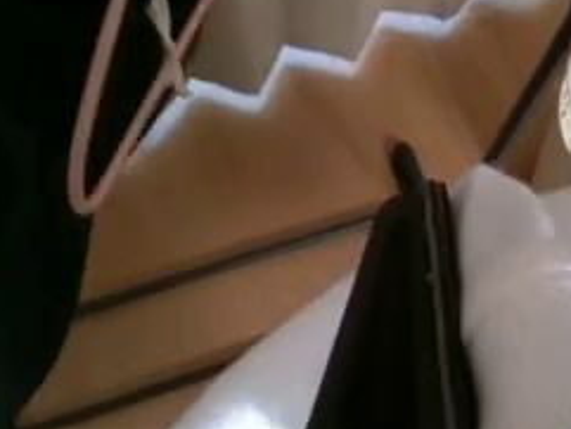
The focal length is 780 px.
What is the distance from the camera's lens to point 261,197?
4.392 feet

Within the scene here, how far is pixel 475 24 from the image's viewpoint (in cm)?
146.4

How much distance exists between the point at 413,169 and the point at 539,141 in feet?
0.793

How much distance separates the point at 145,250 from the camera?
4.294 feet

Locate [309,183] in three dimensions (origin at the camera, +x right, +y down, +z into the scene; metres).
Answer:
(0.045, -0.054, 1.346)

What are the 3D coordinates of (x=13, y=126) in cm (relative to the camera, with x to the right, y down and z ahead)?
(-13.5, -4.4, 41.7)

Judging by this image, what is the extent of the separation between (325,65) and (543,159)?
447 mm

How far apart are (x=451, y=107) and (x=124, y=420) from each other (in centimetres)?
76.9

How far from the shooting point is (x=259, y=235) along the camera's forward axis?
131.3 cm

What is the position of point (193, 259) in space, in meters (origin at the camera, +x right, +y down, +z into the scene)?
(-0.146, 0.073, 1.302)

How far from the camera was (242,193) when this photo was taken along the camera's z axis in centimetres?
134.3

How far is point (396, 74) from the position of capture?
1.424 metres

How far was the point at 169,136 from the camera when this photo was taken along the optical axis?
137.7 cm

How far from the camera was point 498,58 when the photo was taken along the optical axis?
1.438m

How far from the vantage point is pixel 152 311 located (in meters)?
1.274
